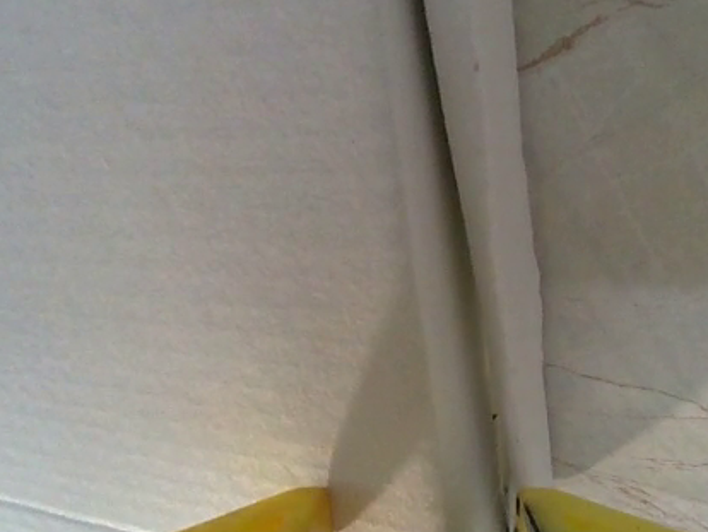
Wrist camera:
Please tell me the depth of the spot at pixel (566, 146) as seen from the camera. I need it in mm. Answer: 96
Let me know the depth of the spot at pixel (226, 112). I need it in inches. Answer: 4.1
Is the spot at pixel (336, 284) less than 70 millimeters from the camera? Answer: no
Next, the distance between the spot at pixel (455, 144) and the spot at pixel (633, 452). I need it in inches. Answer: 2.9
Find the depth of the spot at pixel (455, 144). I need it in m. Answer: 0.093
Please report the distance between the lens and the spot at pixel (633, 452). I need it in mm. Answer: 124
